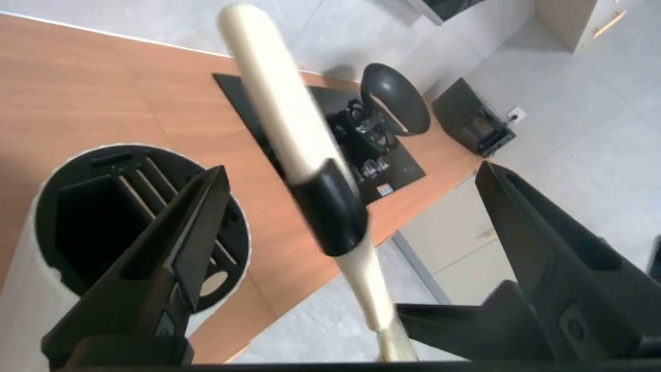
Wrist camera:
The camera is separated from the point at (508, 62) by 1.82 metres.
The point at (239, 180) lies at roughly 0.61 metres from the camera.
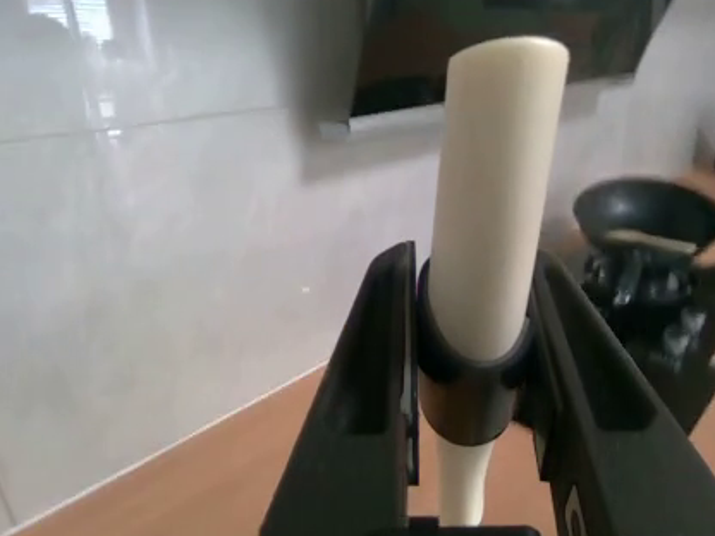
The camera is separated from the point at (45, 304) by 0.62 metres.
The point at (626, 47) lies at roughly 1.05 metres from the camera.
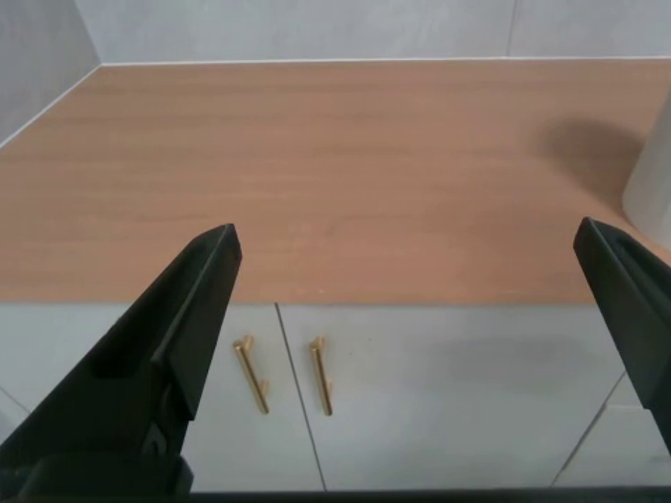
The camera is separated from the point at (34, 197) by 0.59 metres.
The point at (147, 229) lies at roughly 0.53 metres from the camera.
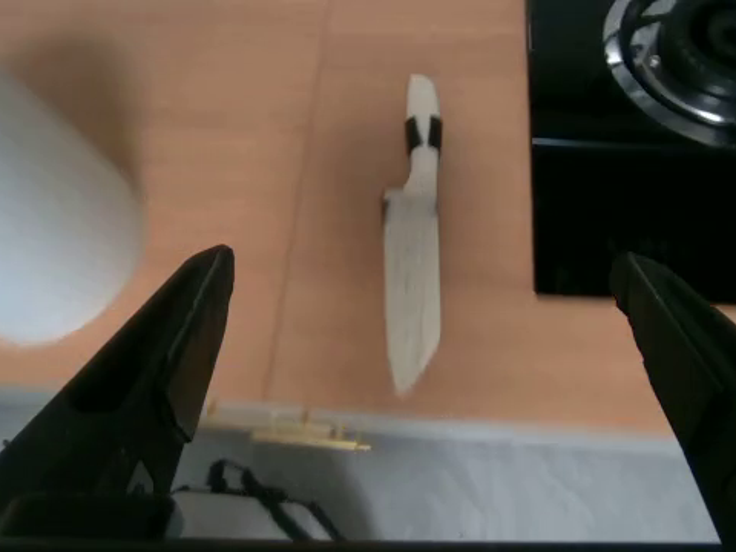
The camera is separated from the point at (117, 55) by 0.52 metres.
The point at (292, 66) lies at roughly 0.50 metres from the camera.
